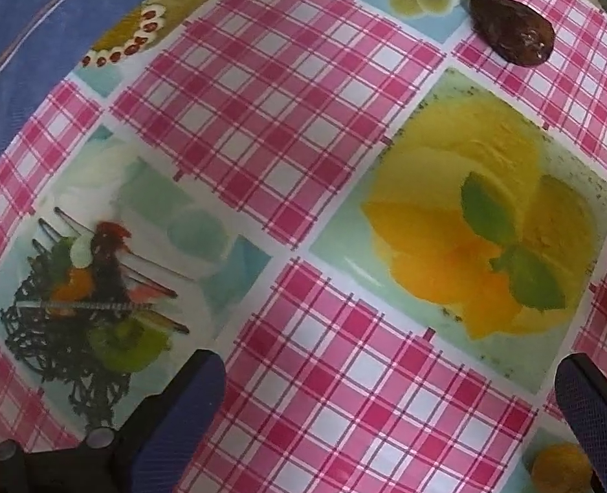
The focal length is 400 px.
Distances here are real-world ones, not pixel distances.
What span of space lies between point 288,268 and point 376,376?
5.4 centimetres

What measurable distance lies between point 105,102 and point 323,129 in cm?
11.5

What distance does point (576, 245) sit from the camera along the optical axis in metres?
0.150

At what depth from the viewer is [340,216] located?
6.22 inches

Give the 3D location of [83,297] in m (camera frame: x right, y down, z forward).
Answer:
(-0.098, 0.022, 0.155)

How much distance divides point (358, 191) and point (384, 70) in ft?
0.209

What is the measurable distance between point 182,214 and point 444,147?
116mm

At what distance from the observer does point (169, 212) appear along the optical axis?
0.531 feet

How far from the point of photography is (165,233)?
0.160m

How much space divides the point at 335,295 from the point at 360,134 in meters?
0.070

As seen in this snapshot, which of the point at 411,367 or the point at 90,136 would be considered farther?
the point at 90,136

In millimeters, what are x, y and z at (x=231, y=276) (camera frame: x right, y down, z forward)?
(-29, 12, 155)

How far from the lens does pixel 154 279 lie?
15.6 centimetres

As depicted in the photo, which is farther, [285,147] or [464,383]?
[285,147]

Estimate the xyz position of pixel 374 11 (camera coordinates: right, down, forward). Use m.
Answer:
(0.032, -0.124, 0.181)

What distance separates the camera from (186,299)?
154 mm

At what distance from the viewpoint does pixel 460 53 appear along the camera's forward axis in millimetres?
173

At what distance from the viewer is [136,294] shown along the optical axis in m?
0.155

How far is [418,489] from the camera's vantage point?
0.431 ft

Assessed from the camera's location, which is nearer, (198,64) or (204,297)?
(204,297)

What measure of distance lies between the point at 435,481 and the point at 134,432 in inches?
4.61
